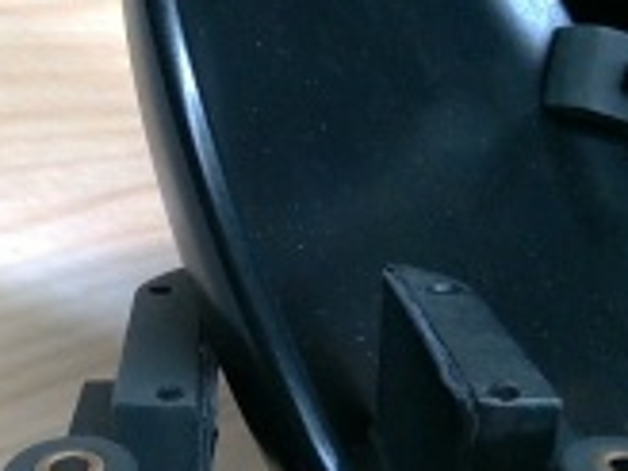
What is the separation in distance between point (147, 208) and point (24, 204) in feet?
0.146

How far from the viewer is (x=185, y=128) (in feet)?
0.292

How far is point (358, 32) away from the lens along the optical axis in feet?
0.629

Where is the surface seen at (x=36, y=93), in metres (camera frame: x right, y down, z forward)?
(-0.088, -0.045, 0.260)

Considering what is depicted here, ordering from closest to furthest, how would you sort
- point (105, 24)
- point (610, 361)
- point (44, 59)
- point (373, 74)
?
1. point (373, 74)
2. point (610, 361)
3. point (44, 59)
4. point (105, 24)

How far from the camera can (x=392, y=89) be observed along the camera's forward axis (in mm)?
194

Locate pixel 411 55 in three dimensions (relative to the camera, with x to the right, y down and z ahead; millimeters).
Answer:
(23, -43, 206)

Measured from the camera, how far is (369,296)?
15.7cm

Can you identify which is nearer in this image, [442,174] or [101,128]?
[442,174]

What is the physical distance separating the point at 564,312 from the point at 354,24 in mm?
86

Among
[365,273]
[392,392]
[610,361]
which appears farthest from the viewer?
[610,361]

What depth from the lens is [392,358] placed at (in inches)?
4.16

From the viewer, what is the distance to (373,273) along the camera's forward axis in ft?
0.534

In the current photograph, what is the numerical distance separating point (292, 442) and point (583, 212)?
16.6cm

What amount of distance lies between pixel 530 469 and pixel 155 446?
0.035m

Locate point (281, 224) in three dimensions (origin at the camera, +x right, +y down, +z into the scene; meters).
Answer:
(-0.006, -0.002, 0.139)

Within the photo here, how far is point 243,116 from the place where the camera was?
14.8 cm

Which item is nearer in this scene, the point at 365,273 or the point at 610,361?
the point at 365,273

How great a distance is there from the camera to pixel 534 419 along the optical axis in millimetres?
76

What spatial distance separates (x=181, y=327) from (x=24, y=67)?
0.200 metres

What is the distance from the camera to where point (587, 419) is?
195 mm

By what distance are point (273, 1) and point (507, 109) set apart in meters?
0.080

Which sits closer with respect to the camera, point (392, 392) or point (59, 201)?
point (392, 392)
